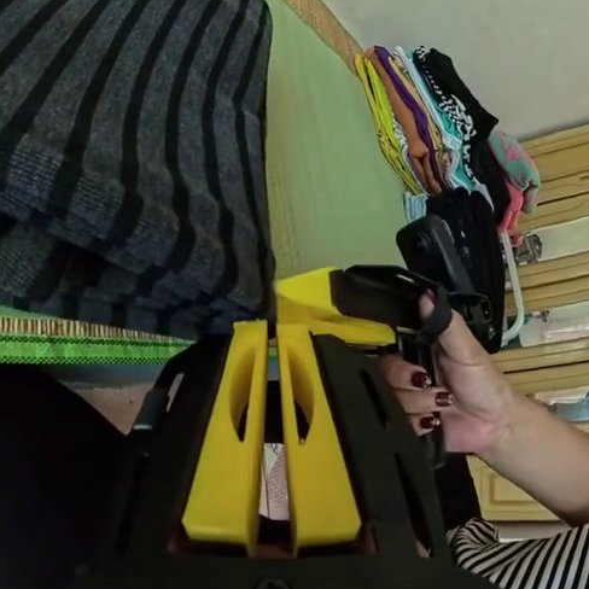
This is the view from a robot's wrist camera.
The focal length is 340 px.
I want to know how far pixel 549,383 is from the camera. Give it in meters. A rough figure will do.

1.6 metres

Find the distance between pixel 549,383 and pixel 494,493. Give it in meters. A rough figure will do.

0.8 metres

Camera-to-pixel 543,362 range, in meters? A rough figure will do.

1.6 metres

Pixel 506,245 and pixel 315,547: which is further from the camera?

pixel 506,245

